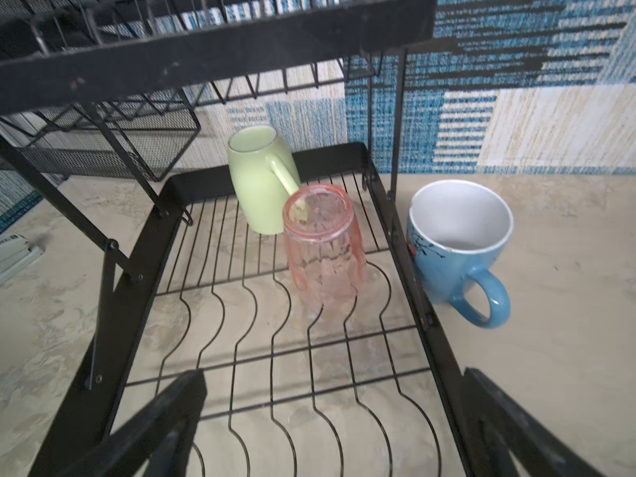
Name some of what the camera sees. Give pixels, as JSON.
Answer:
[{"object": "light blue mug", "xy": [454, 243]}]

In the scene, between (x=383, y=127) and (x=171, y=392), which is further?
(x=383, y=127)

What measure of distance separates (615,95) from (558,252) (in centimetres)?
21.3

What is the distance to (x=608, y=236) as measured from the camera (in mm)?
303

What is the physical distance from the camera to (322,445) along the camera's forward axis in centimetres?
22.2

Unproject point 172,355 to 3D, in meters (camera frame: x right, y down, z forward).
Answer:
(-0.152, 0.114, 0.290)

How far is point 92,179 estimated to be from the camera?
0.567 meters

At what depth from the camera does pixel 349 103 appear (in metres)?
0.404

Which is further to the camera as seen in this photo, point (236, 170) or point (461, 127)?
point (461, 127)

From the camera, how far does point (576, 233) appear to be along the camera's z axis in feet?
1.025

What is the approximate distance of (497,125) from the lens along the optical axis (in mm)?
380

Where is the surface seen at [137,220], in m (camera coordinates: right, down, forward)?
(-0.299, -0.028, 0.462)

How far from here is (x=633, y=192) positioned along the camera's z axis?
0.337 meters

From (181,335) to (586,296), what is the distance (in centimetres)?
43.2

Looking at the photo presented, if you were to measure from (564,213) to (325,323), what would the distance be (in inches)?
13.24

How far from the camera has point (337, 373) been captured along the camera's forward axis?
0.824ft

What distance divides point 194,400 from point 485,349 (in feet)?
0.851

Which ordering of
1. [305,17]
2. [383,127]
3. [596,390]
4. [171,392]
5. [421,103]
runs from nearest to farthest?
[171,392] → [305,17] → [596,390] → [421,103] → [383,127]
